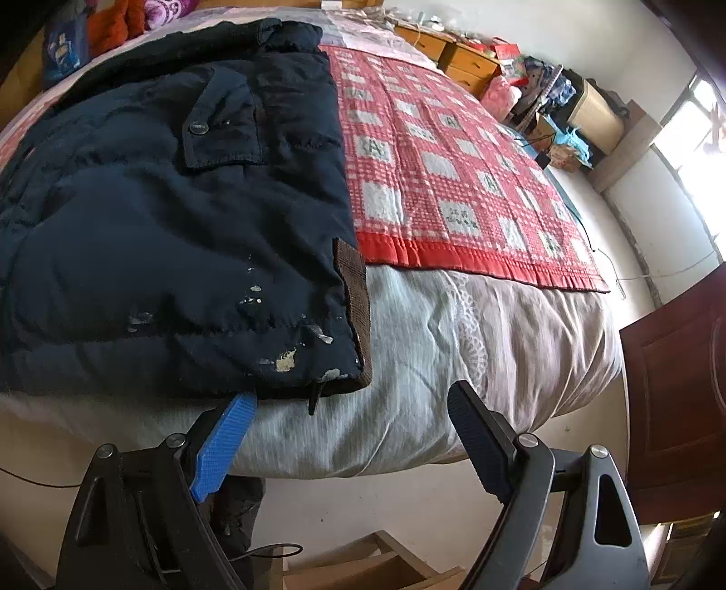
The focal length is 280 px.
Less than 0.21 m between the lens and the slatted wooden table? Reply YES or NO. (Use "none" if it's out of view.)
none
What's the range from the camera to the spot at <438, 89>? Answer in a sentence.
The distance from the camera to the spot at <438, 89> comes out to 0.46 m.
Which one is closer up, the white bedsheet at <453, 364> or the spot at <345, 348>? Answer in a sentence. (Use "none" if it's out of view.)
For the white bedsheet at <453, 364> versus the spot at <345, 348>, closer to the camera is the spot at <345, 348>.
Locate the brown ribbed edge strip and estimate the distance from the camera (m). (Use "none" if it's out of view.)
<356, 291>, 0.14 m
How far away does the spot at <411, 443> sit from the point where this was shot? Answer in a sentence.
The spot at <411, 443> has a depth from the camera of 0.17 m.
